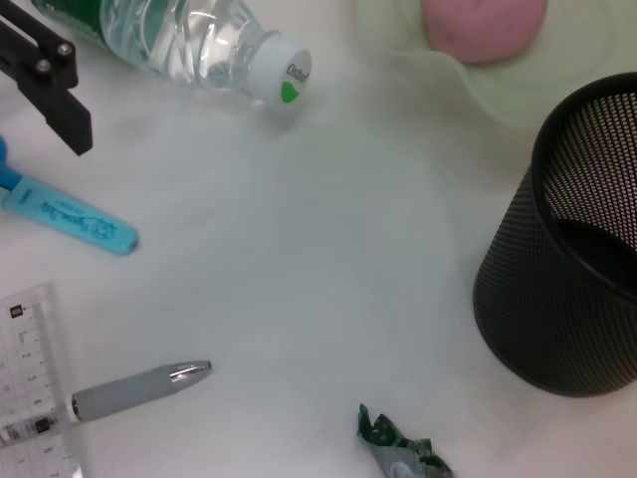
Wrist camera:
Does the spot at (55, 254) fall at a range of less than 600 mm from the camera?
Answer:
Yes.
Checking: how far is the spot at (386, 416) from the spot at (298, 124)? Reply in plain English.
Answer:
The distance is about 154 mm.
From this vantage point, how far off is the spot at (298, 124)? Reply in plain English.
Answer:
Roughly 314 mm from the viewpoint.
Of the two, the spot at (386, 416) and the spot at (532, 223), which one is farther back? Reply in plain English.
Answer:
It would be the spot at (386, 416).
